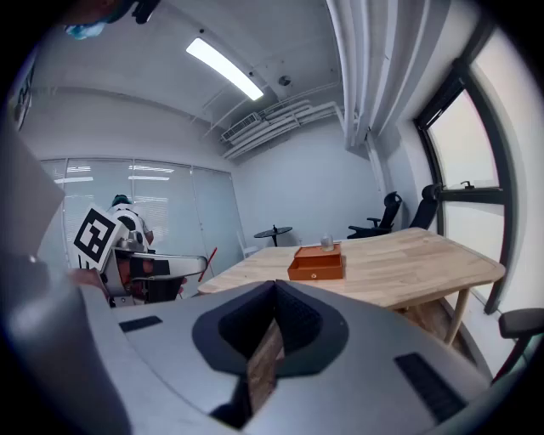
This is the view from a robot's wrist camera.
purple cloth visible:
no
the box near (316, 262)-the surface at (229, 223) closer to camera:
the box near (316, 262)
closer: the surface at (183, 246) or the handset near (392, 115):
not in this picture
